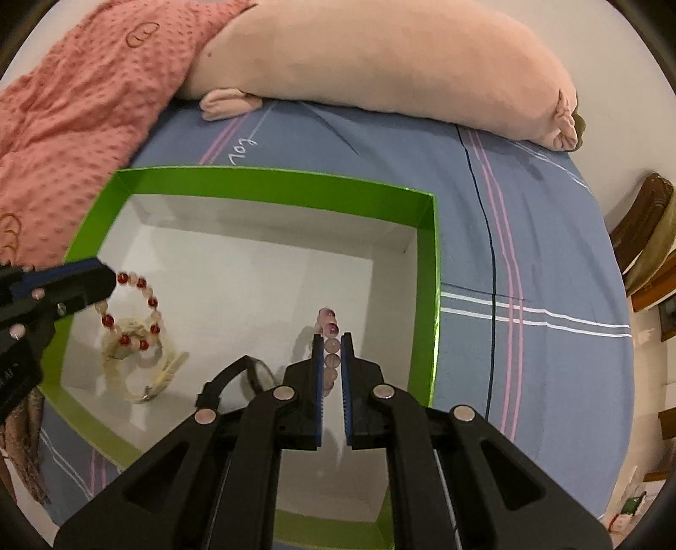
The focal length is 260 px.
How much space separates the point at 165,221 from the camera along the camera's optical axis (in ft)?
0.70

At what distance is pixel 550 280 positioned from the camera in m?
0.21

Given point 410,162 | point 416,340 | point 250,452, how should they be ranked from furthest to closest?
point 410,162, point 416,340, point 250,452

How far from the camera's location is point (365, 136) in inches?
10.87

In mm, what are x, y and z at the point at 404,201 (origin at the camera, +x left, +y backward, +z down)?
(-46, -158, -48)

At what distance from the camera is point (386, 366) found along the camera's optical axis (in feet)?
0.55

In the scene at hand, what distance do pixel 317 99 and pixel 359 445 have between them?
362 mm

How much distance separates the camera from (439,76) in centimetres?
22.1

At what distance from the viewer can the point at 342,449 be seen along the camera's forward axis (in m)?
0.15

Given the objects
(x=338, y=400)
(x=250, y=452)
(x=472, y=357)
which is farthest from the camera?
(x=472, y=357)

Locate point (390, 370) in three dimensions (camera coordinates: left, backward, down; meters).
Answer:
(-0.038, -0.165, 0.064)

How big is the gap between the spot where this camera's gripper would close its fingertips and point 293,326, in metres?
0.06

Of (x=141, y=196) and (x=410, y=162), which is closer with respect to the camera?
(x=141, y=196)

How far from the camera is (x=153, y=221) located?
216mm

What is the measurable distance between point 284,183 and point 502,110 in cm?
30.6

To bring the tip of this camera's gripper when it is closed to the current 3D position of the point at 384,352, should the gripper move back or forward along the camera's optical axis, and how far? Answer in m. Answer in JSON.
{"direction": "forward", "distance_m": 0.045}

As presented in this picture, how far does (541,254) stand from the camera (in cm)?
22.6

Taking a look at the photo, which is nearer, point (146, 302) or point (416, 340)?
point (416, 340)

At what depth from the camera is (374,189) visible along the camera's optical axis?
15.5cm

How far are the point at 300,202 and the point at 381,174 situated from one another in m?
0.12

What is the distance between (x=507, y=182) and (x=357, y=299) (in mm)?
261

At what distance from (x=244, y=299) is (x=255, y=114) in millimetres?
265

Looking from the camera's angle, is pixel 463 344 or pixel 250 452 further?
pixel 463 344

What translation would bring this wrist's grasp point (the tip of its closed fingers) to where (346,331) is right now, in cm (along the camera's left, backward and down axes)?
(-0.8, -5.4, 0.3)

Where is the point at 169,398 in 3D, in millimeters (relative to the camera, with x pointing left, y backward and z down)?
(125, -152, 93)

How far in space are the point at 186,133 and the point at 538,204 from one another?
0.49 meters

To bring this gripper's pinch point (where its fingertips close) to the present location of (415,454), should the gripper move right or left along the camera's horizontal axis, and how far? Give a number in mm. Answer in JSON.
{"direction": "right", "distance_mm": 19}
